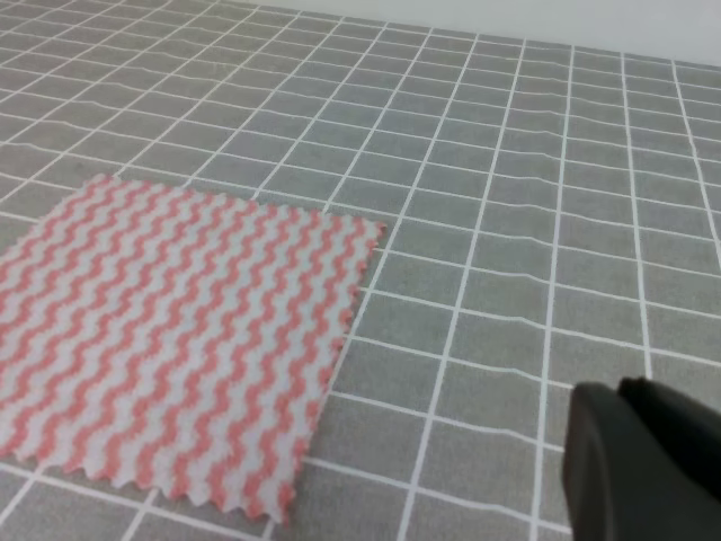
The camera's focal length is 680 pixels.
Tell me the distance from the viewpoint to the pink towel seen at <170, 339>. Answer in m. 0.331m
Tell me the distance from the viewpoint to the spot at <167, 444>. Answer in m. 0.282m
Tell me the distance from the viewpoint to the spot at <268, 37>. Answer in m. 0.682m
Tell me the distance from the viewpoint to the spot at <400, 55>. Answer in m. 0.659m
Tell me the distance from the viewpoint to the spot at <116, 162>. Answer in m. 0.470m
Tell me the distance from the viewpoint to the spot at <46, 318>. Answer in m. 0.341m
